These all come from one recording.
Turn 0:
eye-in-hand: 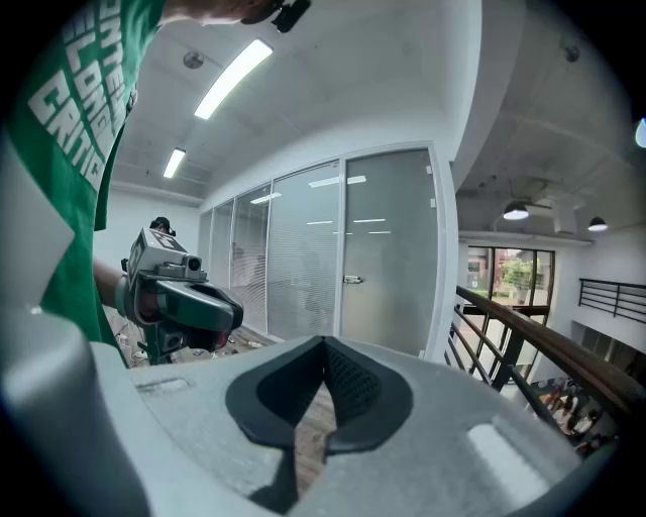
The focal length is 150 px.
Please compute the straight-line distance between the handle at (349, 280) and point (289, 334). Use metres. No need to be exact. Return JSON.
{"estimate_m": 1.1}
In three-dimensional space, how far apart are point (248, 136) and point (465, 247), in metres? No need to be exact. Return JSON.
{"estimate_m": 5.9}
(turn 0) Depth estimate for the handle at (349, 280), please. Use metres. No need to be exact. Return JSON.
{"estimate_m": 1.5}
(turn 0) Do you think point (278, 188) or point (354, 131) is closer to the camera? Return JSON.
{"estimate": "point (354, 131)"}
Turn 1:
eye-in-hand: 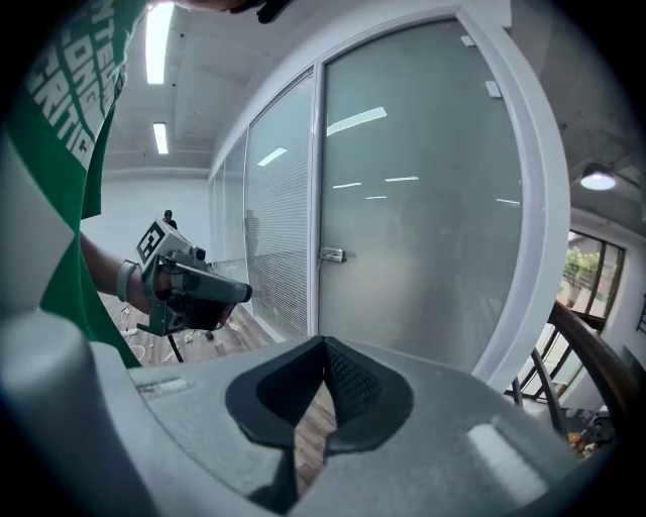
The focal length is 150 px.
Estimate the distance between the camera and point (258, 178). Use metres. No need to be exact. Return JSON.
{"estimate_m": 1.2}
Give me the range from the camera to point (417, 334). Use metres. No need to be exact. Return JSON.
{"estimate_m": 0.5}
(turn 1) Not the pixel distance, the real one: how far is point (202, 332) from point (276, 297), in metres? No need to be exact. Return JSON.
{"estimate_m": 1.1}
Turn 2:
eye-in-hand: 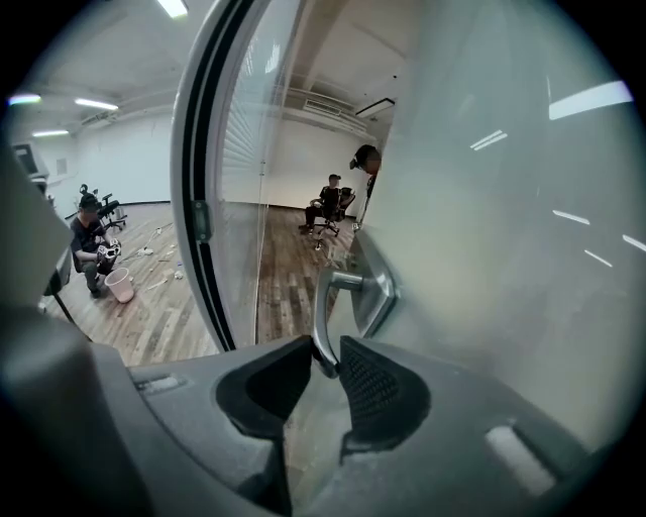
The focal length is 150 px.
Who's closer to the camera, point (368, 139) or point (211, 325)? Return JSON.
{"estimate": "point (211, 325)"}
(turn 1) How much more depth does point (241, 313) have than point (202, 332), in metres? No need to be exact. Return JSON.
{"estimate_m": 0.5}
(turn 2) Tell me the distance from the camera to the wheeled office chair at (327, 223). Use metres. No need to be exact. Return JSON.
{"estimate_m": 3.2}
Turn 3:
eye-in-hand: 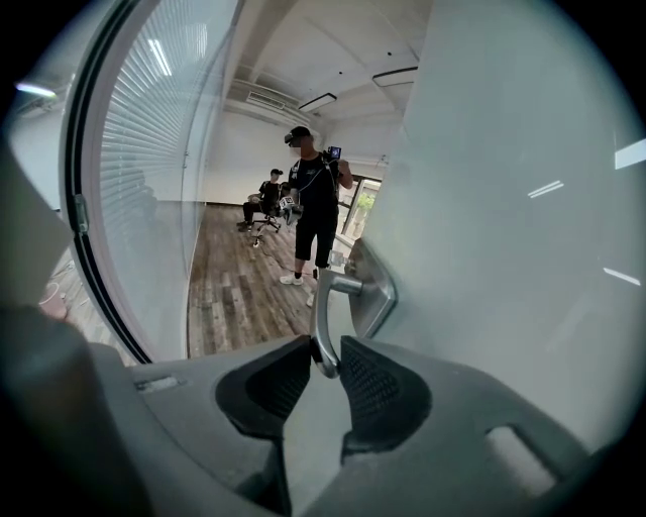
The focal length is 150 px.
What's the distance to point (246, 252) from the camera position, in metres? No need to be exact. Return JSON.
{"estimate_m": 2.0}
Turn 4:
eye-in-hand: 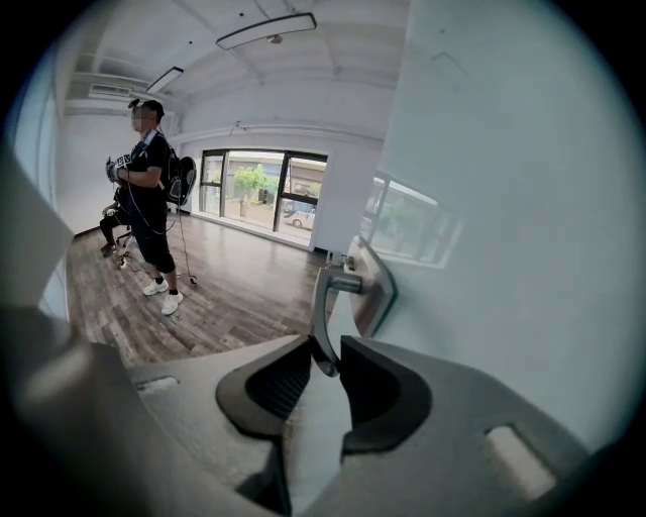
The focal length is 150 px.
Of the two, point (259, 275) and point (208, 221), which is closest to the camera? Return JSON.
{"estimate": "point (259, 275)"}
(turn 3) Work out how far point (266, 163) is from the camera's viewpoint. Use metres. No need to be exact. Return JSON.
{"estimate_m": 3.6}
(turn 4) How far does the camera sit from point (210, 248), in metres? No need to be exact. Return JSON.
{"estimate_m": 2.0}
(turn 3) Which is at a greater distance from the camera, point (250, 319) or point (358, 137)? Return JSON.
{"estimate": "point (358, 137)"}
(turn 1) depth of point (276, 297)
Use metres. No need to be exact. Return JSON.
{"estimate_m": 1.3}
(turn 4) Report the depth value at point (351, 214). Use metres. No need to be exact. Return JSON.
{"estimate_m": 2.3}
